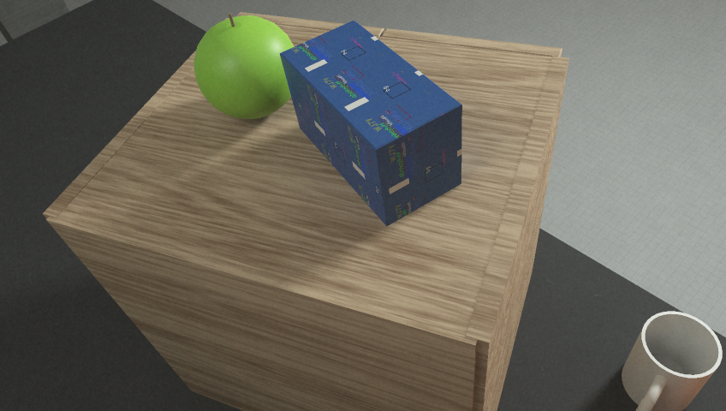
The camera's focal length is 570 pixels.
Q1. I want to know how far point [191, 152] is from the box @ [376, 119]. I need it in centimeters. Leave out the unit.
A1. 18.2

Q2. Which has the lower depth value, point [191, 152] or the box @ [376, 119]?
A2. box @ [376, 119]

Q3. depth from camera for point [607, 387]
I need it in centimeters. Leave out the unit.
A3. 60.1

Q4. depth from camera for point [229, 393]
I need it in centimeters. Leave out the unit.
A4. 60.0

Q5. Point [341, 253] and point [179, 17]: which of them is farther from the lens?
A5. point [179, 17]

